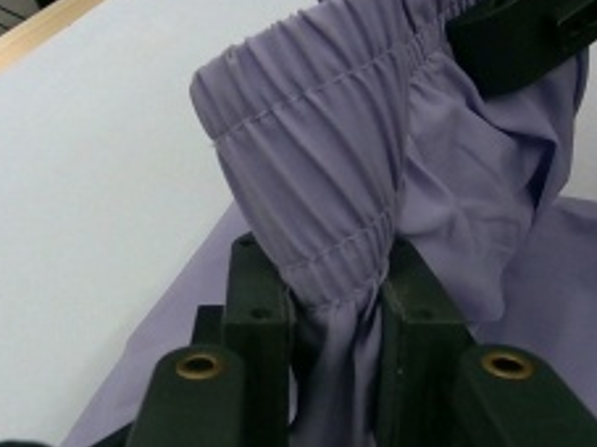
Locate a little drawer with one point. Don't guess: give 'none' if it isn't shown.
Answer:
none
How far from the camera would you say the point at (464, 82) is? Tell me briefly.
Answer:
The distance between the lens and the point at (464, 82) is 12.3cm.
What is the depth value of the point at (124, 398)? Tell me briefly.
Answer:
Along the camera's viewing axis, the point at (124, 398) is 20.7cm out.
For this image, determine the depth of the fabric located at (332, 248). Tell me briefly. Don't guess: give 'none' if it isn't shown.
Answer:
The depth of the fabric located at (332, 248) is 8.6cm.
